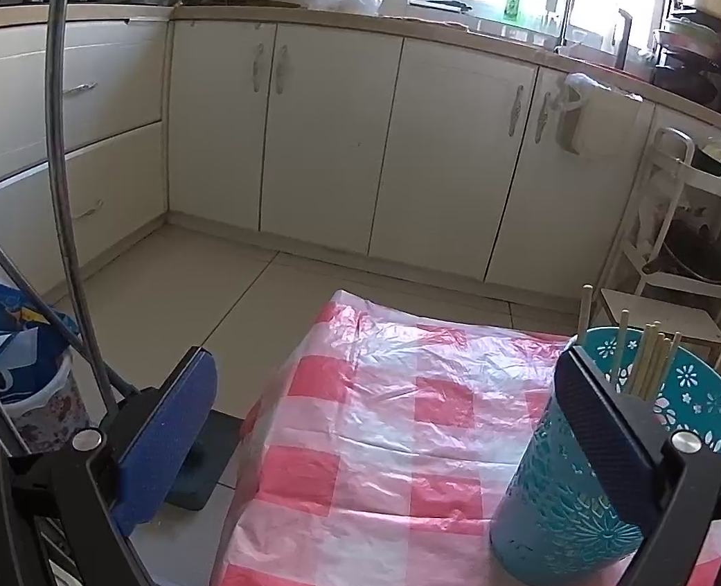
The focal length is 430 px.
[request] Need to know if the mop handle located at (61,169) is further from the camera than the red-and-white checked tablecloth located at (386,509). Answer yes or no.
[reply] Yes.
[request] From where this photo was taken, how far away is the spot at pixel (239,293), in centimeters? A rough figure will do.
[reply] About 121 cm.
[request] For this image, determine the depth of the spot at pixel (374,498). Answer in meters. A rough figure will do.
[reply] About 0.29 m.
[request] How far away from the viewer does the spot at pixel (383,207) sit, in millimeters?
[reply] About 1251 mm.
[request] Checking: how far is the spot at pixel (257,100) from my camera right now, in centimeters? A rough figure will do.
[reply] About 115 cm.
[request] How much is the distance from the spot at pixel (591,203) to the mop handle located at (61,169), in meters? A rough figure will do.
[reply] About 1.24 m.
